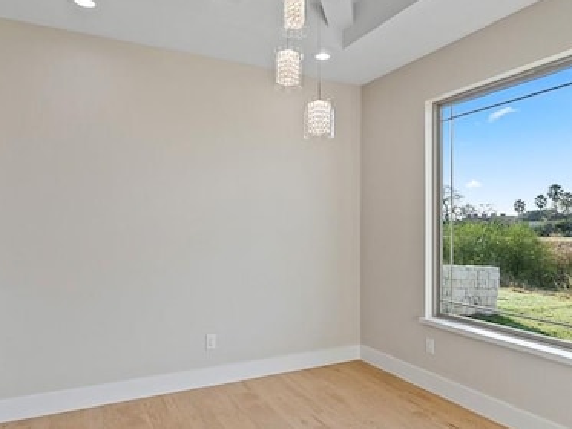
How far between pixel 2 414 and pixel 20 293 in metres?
0.78

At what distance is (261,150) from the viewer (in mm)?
3801

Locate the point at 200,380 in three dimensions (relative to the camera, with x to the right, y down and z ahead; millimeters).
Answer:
(-670, 1319, 3520)

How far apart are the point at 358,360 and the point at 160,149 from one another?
2.59 meters

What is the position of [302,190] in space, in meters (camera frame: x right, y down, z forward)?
(0.16, -0.21, 3.98)

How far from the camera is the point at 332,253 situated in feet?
13.5

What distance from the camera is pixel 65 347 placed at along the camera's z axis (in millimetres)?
3153

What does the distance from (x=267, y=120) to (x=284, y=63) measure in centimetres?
169

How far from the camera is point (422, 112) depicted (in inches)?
138

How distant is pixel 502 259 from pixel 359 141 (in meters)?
1.81

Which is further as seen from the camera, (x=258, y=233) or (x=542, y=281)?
(x=258, y=233)

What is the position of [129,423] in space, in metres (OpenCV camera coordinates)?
(-1.01, 1.36, 2.91)

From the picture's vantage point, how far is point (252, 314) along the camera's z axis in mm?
3741

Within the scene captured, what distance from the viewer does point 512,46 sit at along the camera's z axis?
2728mm

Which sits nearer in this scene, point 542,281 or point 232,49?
point 542,281

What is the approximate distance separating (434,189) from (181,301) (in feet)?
7.27

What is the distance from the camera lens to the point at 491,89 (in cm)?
307

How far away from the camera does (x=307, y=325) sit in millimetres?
3963

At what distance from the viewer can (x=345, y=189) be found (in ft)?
13.7

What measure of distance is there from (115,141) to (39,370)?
65.4 inches

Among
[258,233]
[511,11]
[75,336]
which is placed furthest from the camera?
[258,233]

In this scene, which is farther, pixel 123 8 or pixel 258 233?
pixel 258 233

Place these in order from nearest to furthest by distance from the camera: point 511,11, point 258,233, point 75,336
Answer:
point 511,11, point 75,336, point 258,233
